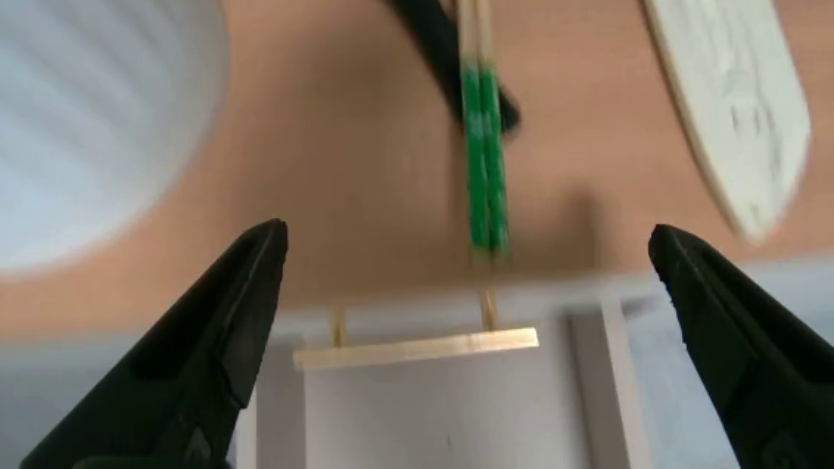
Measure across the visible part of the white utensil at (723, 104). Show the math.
Actual size ≈ 5.1 cm
Edges: (680, 119), (797, 79)
Apparent size = √((797 - 680)² + (119 - 79)²) = 124 px
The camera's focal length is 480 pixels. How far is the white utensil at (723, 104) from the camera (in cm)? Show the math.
Distance = focal length × actual size / apparent size = 480 × 5.1 / 124 = 19.7 cm
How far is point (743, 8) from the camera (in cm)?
20.6
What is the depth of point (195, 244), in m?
0.201
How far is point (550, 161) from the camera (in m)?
0.207
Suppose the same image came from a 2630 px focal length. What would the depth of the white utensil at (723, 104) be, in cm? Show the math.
Distance = focal length × actual size / apparent size = 2630 × 5.1 / 124 = 108.2 cm
